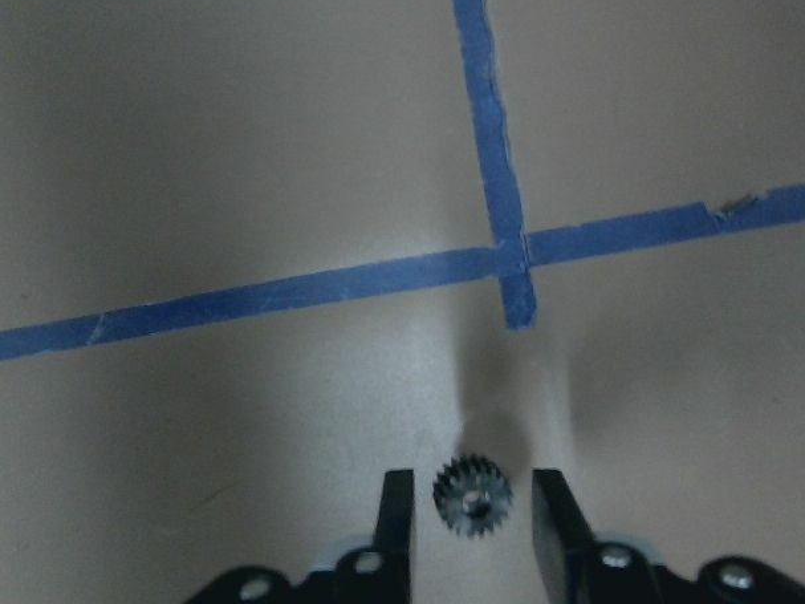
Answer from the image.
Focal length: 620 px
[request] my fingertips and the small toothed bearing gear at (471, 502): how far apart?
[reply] 3.2 cm.
